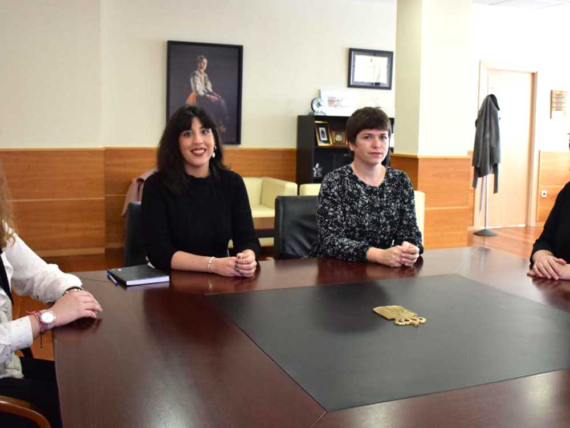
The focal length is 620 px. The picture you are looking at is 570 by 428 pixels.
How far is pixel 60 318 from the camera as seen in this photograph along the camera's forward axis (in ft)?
5.10

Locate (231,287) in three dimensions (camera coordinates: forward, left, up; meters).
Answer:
(1.91, 0.16, -0.23)

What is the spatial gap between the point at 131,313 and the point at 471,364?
88cm

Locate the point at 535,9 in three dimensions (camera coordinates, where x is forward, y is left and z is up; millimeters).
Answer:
(6972, -2870, 2334)

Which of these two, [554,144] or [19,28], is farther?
[554,144]

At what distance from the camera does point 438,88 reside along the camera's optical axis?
5119mm

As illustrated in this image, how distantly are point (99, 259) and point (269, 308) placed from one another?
168 inches

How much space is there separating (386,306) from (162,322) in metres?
0.60

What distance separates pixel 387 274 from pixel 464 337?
647mm

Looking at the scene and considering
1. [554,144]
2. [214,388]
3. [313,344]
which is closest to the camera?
[214,388]

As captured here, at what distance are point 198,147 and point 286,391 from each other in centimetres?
139

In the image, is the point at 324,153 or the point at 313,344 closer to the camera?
the point at 313,344

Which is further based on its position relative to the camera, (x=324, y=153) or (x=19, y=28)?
(x=324, y=153)

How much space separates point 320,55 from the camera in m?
6.67

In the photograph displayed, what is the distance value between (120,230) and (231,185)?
398cm

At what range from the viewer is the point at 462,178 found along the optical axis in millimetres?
5305

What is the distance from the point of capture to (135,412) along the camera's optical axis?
1075 millimetres

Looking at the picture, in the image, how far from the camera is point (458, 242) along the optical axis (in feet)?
17.9

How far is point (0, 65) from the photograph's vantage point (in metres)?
5.49

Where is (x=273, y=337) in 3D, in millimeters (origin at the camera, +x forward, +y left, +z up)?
(1445, 27, -289)

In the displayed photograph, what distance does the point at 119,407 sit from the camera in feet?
3.60

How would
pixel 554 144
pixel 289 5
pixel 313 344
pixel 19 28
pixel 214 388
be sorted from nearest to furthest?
pixel 214 388
pixel 313 344
pixel 19 28
pixel 289 5
pixel 554 144

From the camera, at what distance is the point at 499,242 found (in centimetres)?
660
